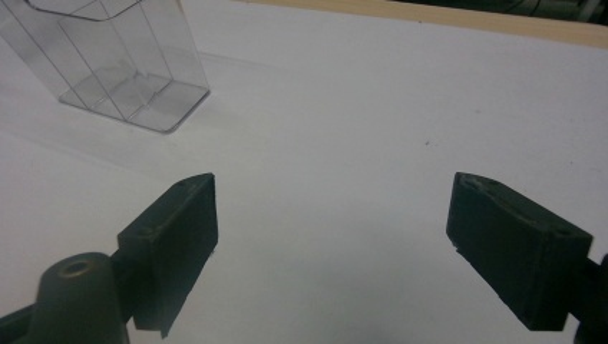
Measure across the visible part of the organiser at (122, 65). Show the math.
Real size: about 12.9 cm
Edge pixels: (27, 66), (201, 66)
Size in the image = 201 - 27 = 174 px
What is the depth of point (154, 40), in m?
0.207
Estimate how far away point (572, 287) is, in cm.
6.5
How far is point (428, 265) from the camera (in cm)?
16.0
